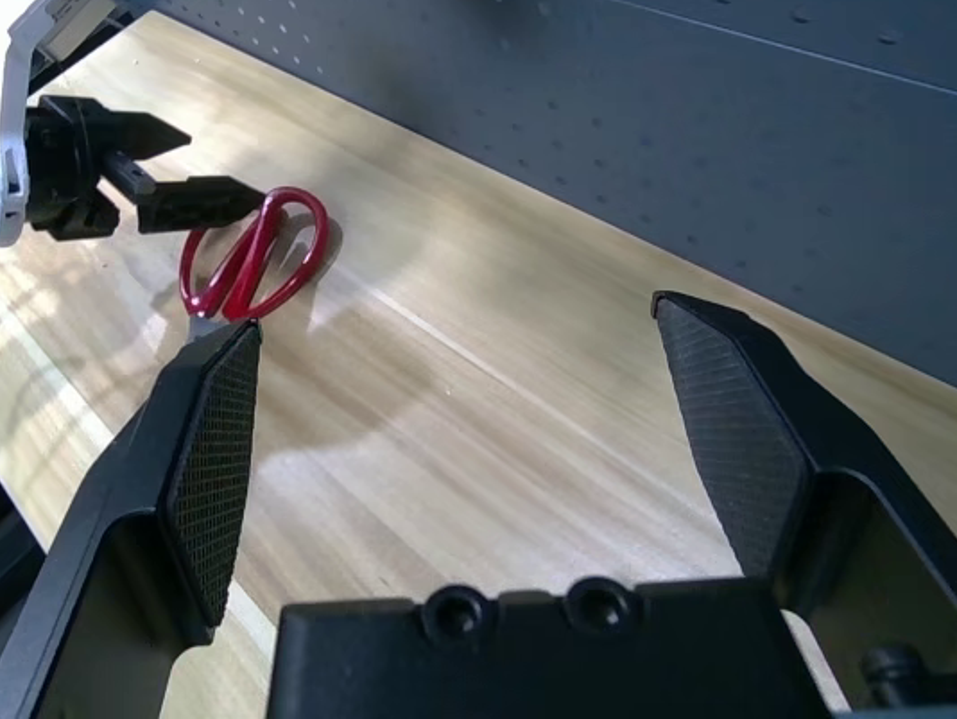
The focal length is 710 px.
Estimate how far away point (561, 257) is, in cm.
33.6
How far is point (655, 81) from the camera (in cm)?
25.6
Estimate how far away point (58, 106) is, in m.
0.307
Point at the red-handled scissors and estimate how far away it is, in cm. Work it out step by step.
Location: (233, 287)
Opposite edges: (184, 297), (326, 222)
Apparent size = sqrt((326 - 184)^2 + (297 - 222)^2) = 161 px
Actual size ≈ 8.3 cm
Depth = focal length * actual size / apparent size = 710 * 8.3 / 161 = 36.6 cm
